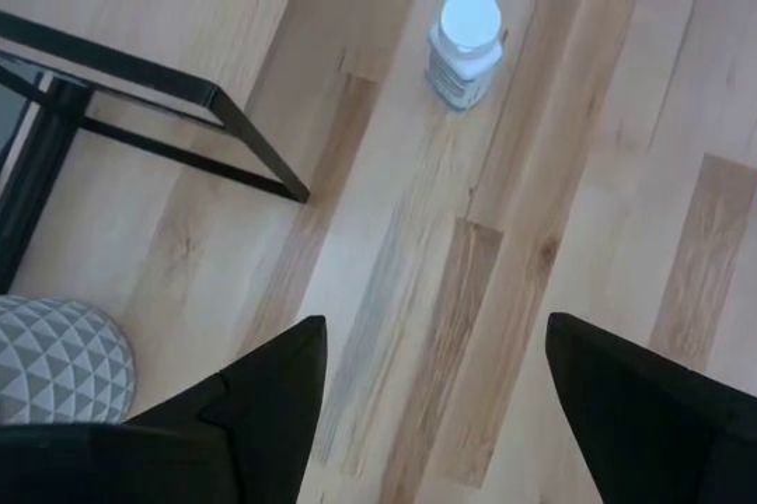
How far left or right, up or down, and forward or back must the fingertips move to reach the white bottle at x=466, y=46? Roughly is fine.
right: 3 centimeters, up: 8 centimeters, forward: 22 centimeters
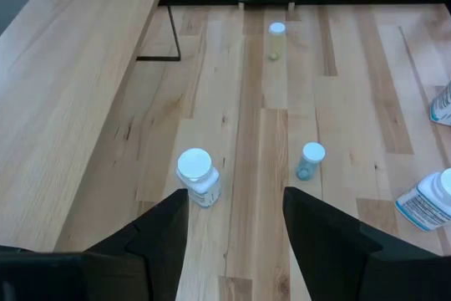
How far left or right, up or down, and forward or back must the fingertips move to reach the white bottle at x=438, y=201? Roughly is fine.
right: 23 centimeters, down: 9 centimeters, forward: 15 centimeters
